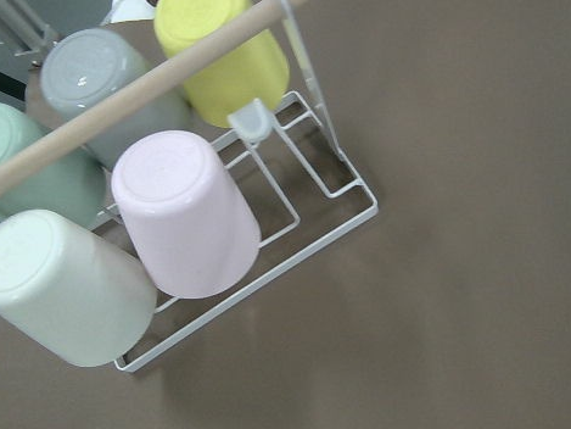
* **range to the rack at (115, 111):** 29.1 centimeters.
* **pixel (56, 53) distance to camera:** 35.1 centimeters.
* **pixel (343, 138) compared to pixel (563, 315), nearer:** Pixel (563, 315).
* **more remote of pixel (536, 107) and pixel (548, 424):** Pixel (536, 107).
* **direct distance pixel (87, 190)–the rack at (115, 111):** 7.8 centimeters.
